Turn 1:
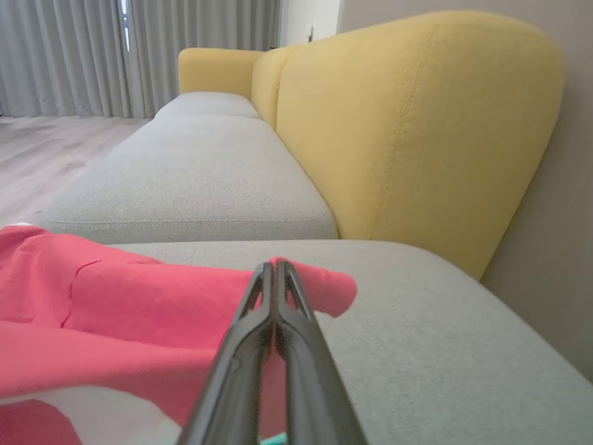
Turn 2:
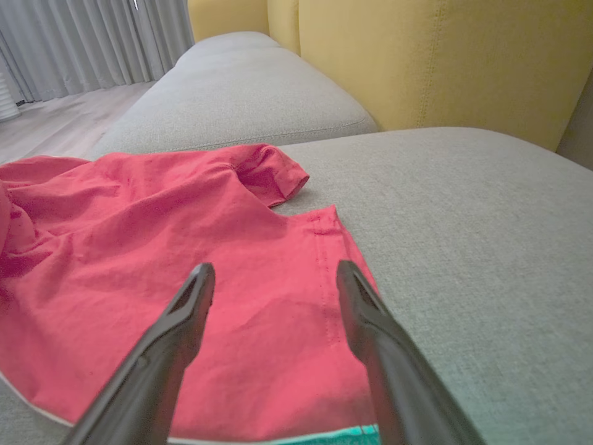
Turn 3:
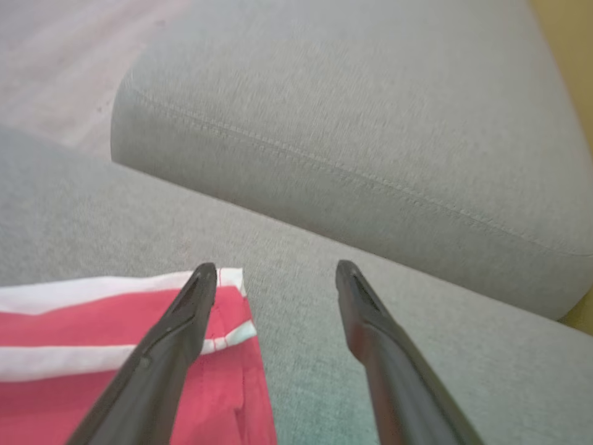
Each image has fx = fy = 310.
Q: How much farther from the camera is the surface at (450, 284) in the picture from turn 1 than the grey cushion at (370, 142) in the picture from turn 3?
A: 7.7 centimeters
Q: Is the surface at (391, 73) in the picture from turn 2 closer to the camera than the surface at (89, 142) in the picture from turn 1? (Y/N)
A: Y
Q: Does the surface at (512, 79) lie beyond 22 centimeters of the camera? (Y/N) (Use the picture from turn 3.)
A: Y
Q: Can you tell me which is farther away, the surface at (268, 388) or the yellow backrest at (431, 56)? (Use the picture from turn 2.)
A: the yellow backrest at (431, 56)
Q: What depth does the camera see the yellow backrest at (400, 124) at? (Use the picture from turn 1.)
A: 49.5 centimeters
